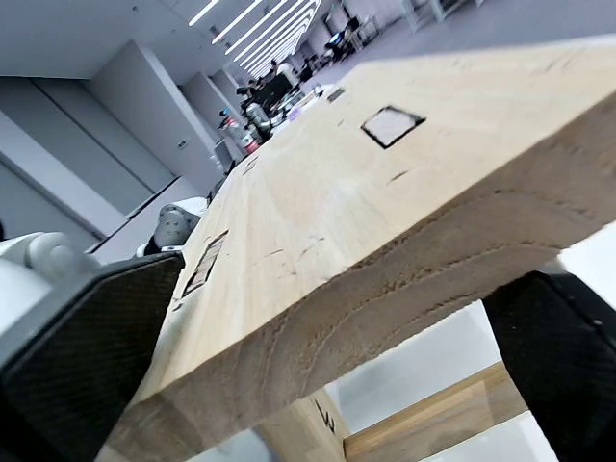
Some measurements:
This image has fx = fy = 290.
Q: Check: the surface at (x=100, y=431) nearer than 3cm to camera?
A: No
Q: Check: the surface at (x=442, y=264) nearer than 10cm to camera?
A: Yes
Q: Check: the surface at (x=97, y=389) nearer than 3cm to camera?
A: No
Q: Check: the surface at (x=159, y=320) nearer than 20cm to camera?
A: Yes
Q: Check: the surface at (x=539, y=319) nearer than 10cm to camera?
A: Yes
Q: Check: the surface at (x=110, y=308) nearer than 4cm to camera?
A: No
Q: How far does the surface at (x=180, y=435) lie from the point of view of this shot? (in centimeters) Digits only.
A: 7.9
